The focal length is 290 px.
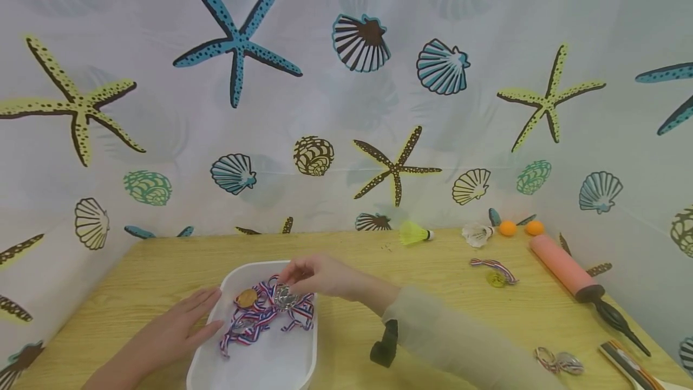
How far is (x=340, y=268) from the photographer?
375 millimetres

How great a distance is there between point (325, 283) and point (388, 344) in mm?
113

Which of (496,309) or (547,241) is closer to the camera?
(496,309)

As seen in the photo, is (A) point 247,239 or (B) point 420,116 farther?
(A) point 247,239

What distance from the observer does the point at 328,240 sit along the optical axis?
693mm

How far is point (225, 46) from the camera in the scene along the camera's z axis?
1.524ft

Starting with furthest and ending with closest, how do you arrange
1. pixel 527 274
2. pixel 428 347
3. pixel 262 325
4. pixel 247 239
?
pixel 247 239 → pixel 527 274 → pixel 262 325 → pixel 428 347

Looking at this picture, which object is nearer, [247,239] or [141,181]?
[141,181]

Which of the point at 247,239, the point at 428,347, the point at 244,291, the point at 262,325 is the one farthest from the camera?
the point at 247,239

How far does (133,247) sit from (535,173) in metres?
0.95

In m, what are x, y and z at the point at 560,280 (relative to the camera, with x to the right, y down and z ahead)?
(0.400, 0.198, 0.590)

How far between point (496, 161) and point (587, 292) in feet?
1.08

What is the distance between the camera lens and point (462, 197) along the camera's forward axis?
69.0cm

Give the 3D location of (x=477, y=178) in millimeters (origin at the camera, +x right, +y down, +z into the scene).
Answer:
(258, -38, 664)

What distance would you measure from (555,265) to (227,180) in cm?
72.5

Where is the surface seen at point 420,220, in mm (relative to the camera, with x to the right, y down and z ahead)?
(135, 75, 710)

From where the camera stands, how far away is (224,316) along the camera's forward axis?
18.69 inches

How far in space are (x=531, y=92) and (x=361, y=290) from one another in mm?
517

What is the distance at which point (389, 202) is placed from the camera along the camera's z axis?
2.213 ft

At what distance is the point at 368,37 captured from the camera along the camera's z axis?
1.538 feet

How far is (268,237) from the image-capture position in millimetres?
688

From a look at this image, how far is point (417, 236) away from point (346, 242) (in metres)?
0.17

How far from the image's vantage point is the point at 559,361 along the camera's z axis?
45.3 cm
